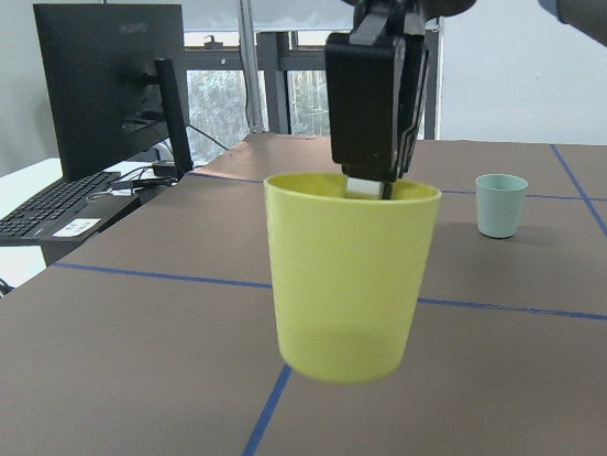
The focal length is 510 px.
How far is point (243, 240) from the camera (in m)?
0.794
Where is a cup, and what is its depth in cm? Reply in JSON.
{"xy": [348, 256], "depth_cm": 21.6}
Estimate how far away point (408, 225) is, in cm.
21.9
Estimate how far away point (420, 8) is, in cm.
22.3
